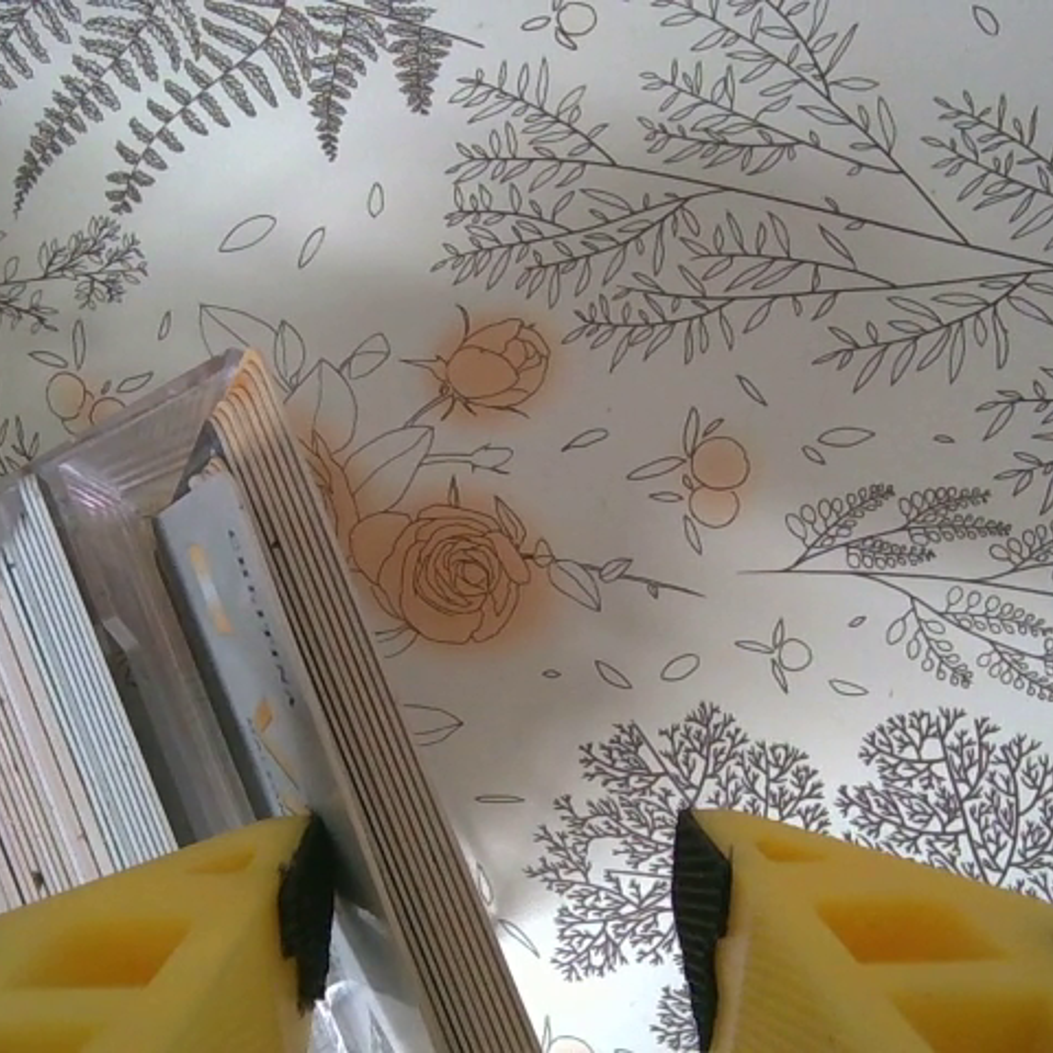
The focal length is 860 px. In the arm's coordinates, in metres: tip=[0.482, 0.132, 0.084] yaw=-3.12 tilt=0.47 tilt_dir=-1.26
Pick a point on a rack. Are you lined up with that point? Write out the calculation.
Rack: pixel (7, 571)
Going straight down, the gripper lands at: (553, 718)
Error right in the image: about -0.063 m
Error up in the image: about 0.031 m
Image right, in the arm's axes = (cos(yaw), sin(yaw)) = (cos(-3.12), sin(-3.12)) = (-1.000, -0.022)
Image up, in the arm's axes = (-sin(yaw), cos(yaw)) = (0.022, -1.000)
Move = error right * image right + error up * image up = -0.063 * (-1.000, -0.022) + 0.031 * (0.022, -1.000) = (0.064, -0.030) m
Target = tip + move = (0.482, 0.132) + (0.064, -0.030) = (0.546, 0.102) m
Distance to move = sqrt(0.064^2 + (-0.030)^2) = 0.071 m
Lined up (within 0.02 m)? 0.071 >= 0.02, so no
